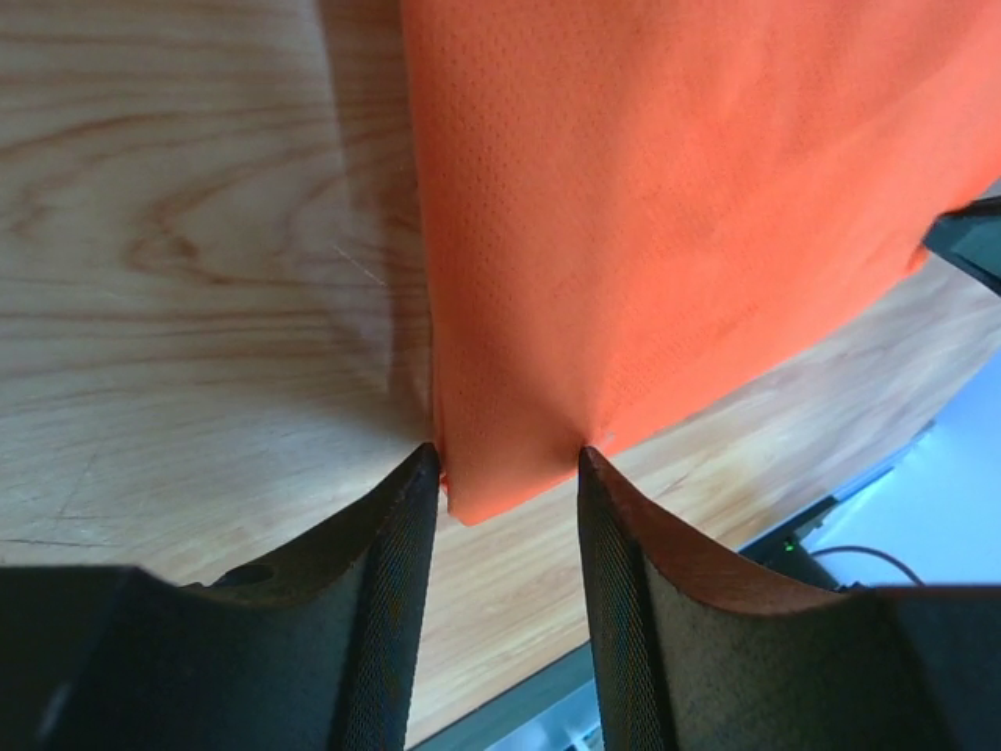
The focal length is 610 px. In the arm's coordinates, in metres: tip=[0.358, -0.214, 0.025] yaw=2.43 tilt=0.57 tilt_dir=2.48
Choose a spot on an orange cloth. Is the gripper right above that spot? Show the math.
Orange cloth: at (673, 188)
Going straight down, the gripper lands at: (493, 446)
Offset right in the image: about 0.050 m
Offset up in the image: about 0.054 m
Image right, in the arm's axes = (cos(yaw), sin(yaw)) = (cos(2.43), sin(2.43)) = (-0.757, 0.653)
Image up, in the arm's axes = (-sin(yaw), cos(yaw)) = (-0.653, -0.757)
Move = offset right * image right + offset up * image up = 0.050 * (-0.757, 0.653) + 0.054 * (-0.653, -0.757) = (-0.073, -0.008) m
Target = tip + move = (0.358, -0.214) + (-0.073, -0.008) = (0.285, -0.222) m
Length of the move = sqrt((-0.073)^2 + (-0.008)^2) = 0.073 m
Lined up (within 0.02 m)? 0.073 >= 0.02, so no
